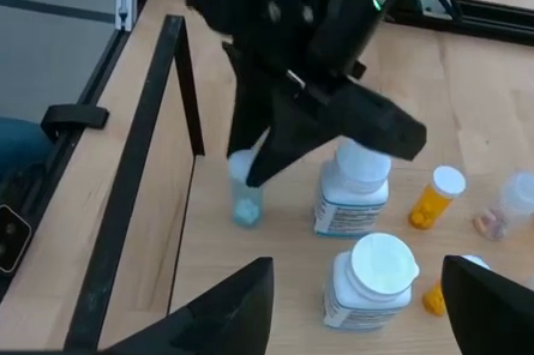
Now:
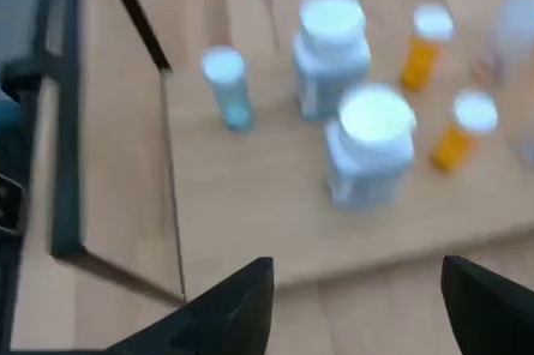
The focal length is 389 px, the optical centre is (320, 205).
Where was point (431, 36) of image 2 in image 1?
[444, 190]
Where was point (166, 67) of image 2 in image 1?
[200, 154]
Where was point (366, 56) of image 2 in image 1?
[384, 196]
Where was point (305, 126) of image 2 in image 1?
[312, 238]
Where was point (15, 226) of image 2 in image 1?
[10, 265]
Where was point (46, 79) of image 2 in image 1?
[86, 130]
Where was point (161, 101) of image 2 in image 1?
[187, 181]
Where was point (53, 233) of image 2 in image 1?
[71, 329]
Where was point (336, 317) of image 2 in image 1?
out of view
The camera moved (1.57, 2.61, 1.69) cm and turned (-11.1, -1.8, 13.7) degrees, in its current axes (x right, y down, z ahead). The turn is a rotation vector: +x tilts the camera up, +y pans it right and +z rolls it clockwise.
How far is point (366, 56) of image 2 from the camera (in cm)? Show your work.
In image 1: (384, 196)
Lens distortion: small
With the camera's turn undone = (384, 196) rotated by (11.1, 1.8, -13.7) degrees = (385, 103)
Disparity in y = 103 - 56 = 47 px
Pixels from centre = 103 - 205 = -102 px
Depth = (focal length * move down - pixels from centre * move ahead) / disparity = (389 * 2.61 - (-102) * 1.69) / 47 = (1015.29 - (-172.38)) / 47 = 1187.67 / 47 = 25.3 cm
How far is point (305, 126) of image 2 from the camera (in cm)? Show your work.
In image 1: (312, 238)
Lens distortion: small
With the camera's turn undone = (312, 238) rotated by (11.1, 1.8, -13.7) degrees = (323, 163)
Disparity in y = 163 - 126 = 37 px
Pixels from centre = 163 - 205 = -42 px
Depth = (focal length * move down - pixels from centre * move ahead) / disparity = (389 * 2.61 - (-42) * 1.69) / 37 = (1015.29 - (-70.98)) / 37 = 1086.27 / 37 = 29.4 cm
